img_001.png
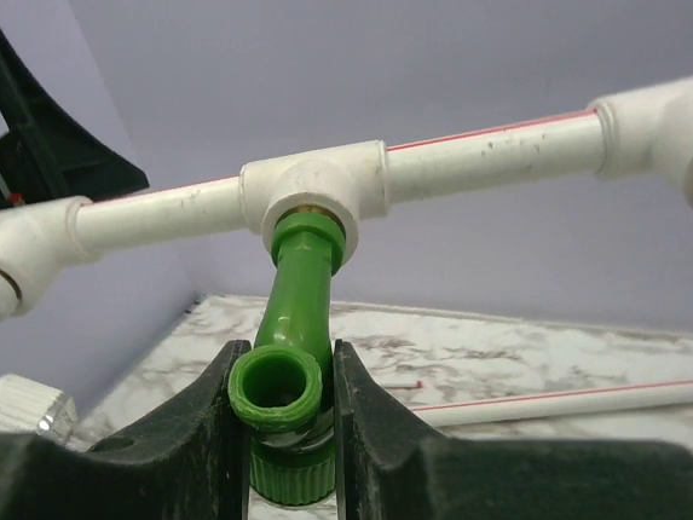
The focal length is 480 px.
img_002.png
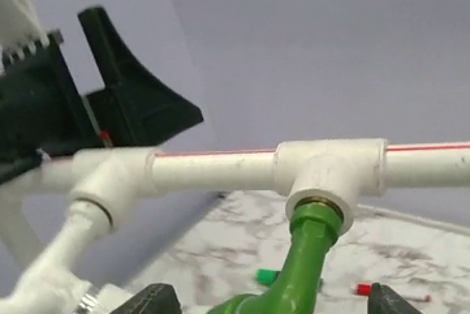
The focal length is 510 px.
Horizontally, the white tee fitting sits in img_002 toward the right.
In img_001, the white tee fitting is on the left.
